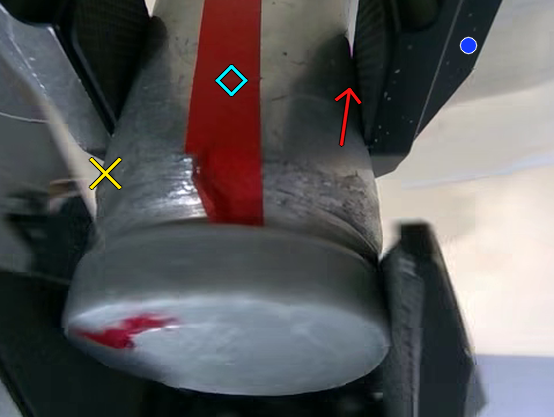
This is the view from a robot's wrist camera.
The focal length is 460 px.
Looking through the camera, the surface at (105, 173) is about 7 centimetres away.
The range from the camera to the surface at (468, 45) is 6 centimetres.
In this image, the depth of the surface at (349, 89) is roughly 7 centimetres.
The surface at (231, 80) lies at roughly 6 centimetres from the camera.
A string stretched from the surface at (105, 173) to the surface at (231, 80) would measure 2 centimetres.
